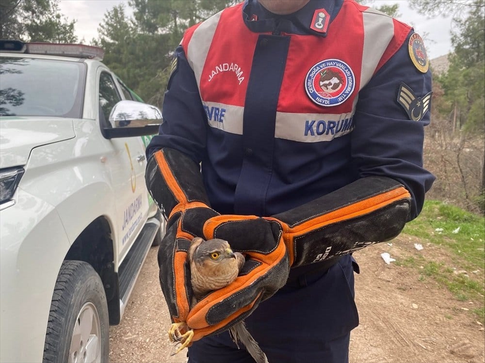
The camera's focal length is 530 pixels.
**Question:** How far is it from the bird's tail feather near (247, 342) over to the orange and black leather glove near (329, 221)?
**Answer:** 26.6 cm

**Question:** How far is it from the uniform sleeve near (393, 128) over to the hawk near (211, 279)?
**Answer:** 40.0 cm

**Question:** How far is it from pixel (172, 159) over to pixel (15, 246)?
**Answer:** 33.3 cm

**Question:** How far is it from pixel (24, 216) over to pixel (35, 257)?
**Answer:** 8.3 cm

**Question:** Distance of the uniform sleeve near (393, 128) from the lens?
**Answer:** 89.8 cm

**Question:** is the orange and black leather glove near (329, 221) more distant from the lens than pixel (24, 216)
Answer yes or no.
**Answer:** no

